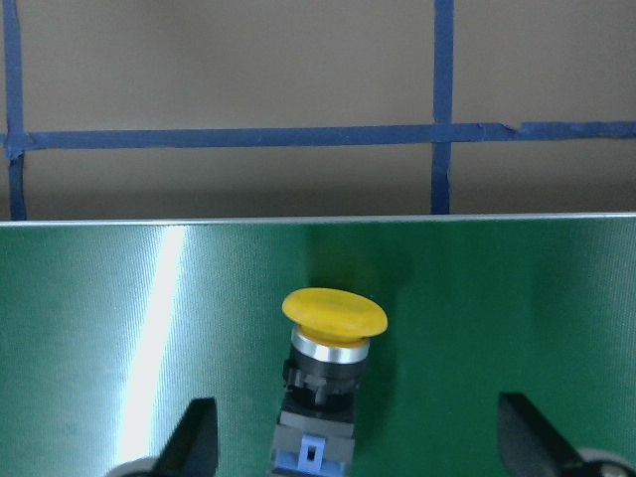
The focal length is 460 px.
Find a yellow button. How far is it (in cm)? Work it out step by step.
Location: (332, 317)
Edges: (284, 310), (387, 326)
Size in pixels = √((387 - 284)² + (326 - 310)²) = 104 px
Real size ≈ 4.1 cm
Depth = focal length · real size / size in pixels = 460 · 4.1 / 104 = 18.1 cm
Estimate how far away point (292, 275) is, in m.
0.193
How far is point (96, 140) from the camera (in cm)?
26.3
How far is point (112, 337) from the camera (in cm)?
20.3
